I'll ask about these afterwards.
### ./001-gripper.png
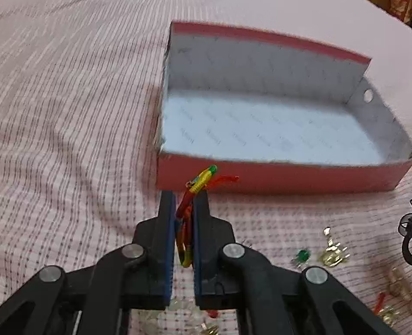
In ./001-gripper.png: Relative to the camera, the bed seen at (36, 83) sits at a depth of 269 mm.
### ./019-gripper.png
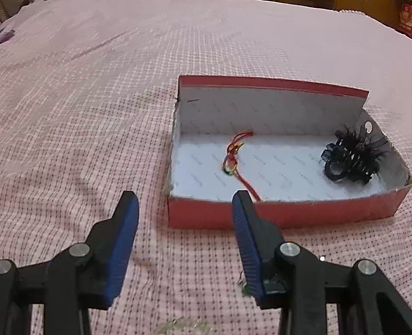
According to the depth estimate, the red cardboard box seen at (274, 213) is 232 mm from the camera.
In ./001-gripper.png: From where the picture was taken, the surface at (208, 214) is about 101 mm away.
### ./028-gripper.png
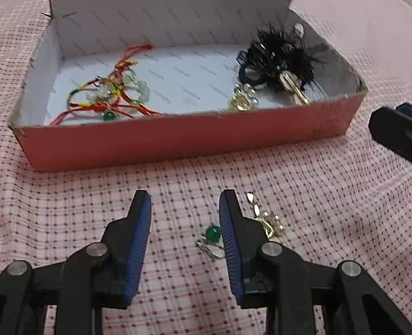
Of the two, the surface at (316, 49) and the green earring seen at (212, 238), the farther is the surface at (316, 49).
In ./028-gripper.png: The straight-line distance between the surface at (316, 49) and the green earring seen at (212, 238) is 219 mm.
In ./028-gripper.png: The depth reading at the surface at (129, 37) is 258 mm.
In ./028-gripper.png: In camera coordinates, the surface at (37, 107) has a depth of 174 mm.
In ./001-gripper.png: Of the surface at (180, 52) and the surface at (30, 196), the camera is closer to the surface at (30, 196).
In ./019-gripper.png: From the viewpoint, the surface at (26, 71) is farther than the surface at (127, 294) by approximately 267 mm.
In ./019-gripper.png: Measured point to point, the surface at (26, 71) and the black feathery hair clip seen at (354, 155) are 635 mm apart.
